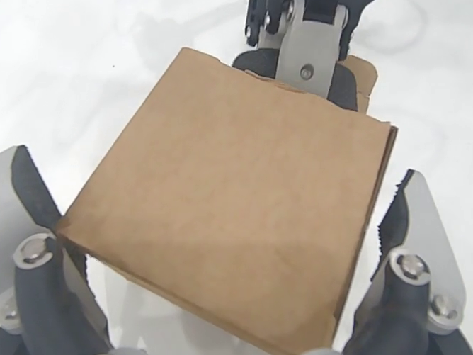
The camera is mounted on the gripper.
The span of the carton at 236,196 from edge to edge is 8 cm.
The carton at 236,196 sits 10 cm from the camera.
